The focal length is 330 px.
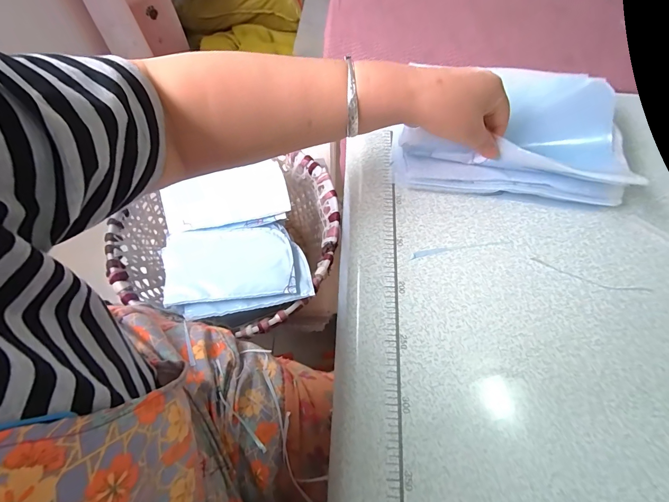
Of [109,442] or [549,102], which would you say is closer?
[109,442]

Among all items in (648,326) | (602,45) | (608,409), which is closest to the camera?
(608,409)

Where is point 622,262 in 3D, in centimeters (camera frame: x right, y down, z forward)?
(28.4, 1.2, 32.5)

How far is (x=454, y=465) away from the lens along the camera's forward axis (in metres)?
0.246

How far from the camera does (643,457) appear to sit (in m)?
0.249

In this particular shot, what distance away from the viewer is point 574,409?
10.40 inches

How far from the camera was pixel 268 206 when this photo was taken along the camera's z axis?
1.937 feet

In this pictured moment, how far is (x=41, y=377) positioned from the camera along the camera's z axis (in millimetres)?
156

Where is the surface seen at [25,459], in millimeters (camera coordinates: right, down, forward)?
(-139, 94, 147)

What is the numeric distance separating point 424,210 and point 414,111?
10.6 cm

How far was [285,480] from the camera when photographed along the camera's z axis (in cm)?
37.4

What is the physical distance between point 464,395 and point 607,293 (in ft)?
0.572

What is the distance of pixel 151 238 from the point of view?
688 millimetres

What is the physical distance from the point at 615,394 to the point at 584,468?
66 mm

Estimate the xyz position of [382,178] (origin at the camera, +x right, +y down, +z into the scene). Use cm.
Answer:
(5.3, -8.1, 36.7)

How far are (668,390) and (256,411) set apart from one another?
391 millimetres

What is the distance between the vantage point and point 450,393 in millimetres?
269

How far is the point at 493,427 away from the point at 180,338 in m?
0.362

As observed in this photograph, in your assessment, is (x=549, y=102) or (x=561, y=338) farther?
(x=549, y=102)

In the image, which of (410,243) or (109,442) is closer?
(109,442)

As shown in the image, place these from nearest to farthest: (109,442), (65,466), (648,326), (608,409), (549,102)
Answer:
(65,466), (109,442), (608,409), (648,326), (549,102)

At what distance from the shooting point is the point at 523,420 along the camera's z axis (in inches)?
10.21

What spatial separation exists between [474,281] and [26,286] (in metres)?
0.328
